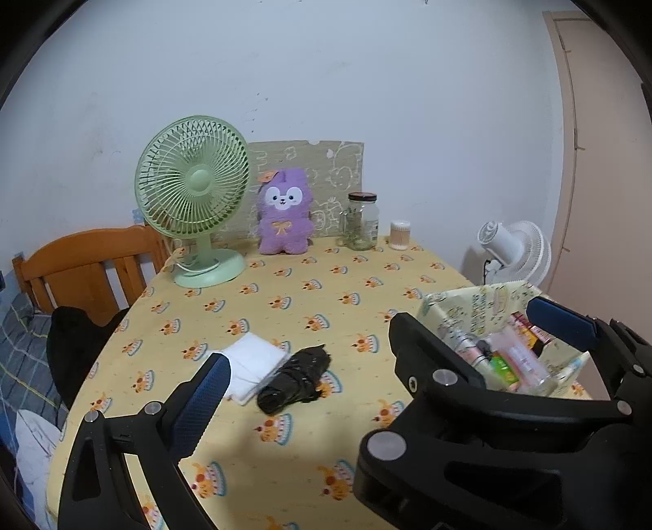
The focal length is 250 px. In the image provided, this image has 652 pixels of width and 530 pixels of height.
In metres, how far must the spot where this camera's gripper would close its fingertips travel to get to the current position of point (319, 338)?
0.21

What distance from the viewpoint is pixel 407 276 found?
501 mm

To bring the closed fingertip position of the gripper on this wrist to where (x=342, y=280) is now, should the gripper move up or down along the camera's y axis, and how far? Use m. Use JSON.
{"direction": "up", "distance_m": 0.045}

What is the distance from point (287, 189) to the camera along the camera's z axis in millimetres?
570

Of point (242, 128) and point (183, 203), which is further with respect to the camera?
point (242, 128)

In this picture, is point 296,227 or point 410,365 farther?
point 296,227

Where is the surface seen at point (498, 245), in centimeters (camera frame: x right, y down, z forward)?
(53.0, -12.5, 64.6)

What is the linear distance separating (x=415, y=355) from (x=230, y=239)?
0.68m

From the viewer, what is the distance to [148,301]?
1.307ft

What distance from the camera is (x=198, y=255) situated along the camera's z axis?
19.36 inches

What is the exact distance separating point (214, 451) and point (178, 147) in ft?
1.36

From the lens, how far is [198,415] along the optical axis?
76 mm

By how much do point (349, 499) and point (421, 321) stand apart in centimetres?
18.5

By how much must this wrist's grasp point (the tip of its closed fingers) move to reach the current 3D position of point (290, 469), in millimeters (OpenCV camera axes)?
(-33, 126, 44)

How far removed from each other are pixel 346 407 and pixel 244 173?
16.10 inches

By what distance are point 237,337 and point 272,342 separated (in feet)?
0.17

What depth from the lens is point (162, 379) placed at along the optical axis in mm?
248

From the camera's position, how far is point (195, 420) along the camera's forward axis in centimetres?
7.4

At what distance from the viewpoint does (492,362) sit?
238mm

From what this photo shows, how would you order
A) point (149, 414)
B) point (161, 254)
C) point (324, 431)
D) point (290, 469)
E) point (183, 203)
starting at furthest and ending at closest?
1. point (161, 254)
2. point (183, 203)
3. point (324, 431)
4. point (290, 469)
5. point (149, 414)

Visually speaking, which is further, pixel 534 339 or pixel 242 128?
pixel 242 128

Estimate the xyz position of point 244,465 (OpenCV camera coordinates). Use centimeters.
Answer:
(-7.5, 16.0, 17.3)

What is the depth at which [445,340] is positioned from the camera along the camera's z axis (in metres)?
0.20

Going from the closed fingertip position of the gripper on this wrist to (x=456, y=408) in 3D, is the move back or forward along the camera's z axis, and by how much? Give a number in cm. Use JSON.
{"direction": "back", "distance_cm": 7.9}

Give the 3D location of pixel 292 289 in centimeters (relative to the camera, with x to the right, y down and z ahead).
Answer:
(-6.5, 0.8, 44.9)

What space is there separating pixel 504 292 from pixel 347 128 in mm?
564

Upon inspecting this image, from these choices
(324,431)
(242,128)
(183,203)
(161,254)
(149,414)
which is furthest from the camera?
(161,254)
